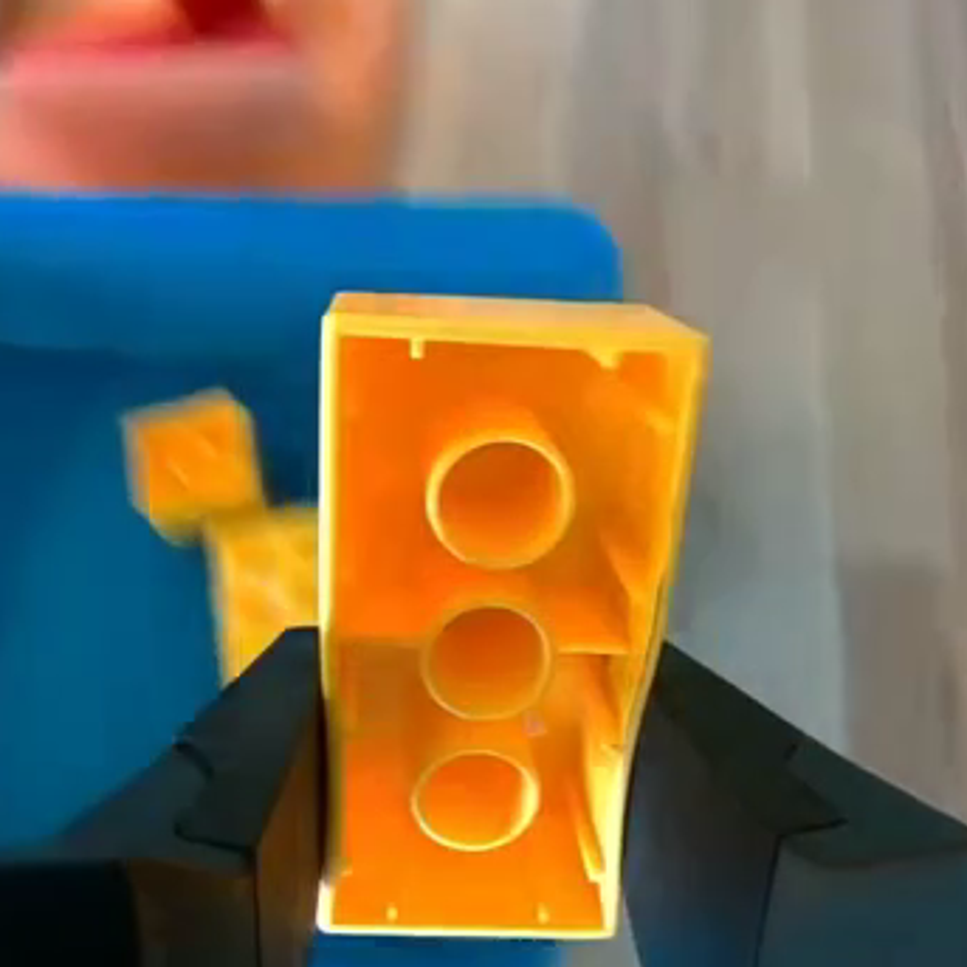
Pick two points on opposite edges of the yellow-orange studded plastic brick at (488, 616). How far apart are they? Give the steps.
Real size ≈ 3.0 cm
Opposite edges: (321, 612), (659, 622)
Size in pixels = sqrt((659 - 321)^2 + (622 - 612)^2) = 338 px
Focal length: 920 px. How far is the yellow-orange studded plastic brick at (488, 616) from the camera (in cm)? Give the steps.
Distance from the camera = focal length * real size / size in pixels = 920 * 3.0 / 338 = 8.2 cm
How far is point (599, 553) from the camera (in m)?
0.082
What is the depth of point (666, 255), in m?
0.289
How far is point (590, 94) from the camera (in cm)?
32.1
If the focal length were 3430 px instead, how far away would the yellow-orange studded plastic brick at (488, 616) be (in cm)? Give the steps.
Distance from the camera = focal length * real size / size in pixels = 3430 * 3.0 / 338 = 30.4 cm
